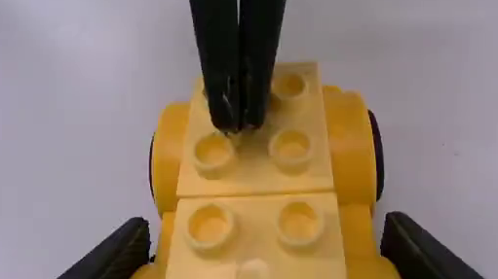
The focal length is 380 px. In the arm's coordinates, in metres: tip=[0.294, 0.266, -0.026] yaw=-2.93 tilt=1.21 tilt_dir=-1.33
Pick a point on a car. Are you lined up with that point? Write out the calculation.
Car: pixel (252, 233)
Spot straight below the gripper: (271, 237)
Offset right in the image ≈ -0.002 m
Offset up in the image ≈ -0.009 m
Image right, in the arm's axes = (cos(yaw), sin(yaw)) = (cos(-2.93), sin(-2.93)) = (-0.978, -0.210)
Image up, in the arm's axes = (-sin(yaw), cos(yaw)) = (0.210, -0.978)
Move = offset right · image right + offset up · image up = -0.002 · (-0.978, -0.210) + (-0.009) · (0.210, -0.978) = (0.000, 0.009) m
New position = tip + move = (0.294, 0.266) + (0.000, 0.009) = (0.294, 0.275) m
Length of the move = √(0.000² + 0.009²) = 0.009 m
Lined up (within 0.02 m)? 0.009 < 0.02, so yes
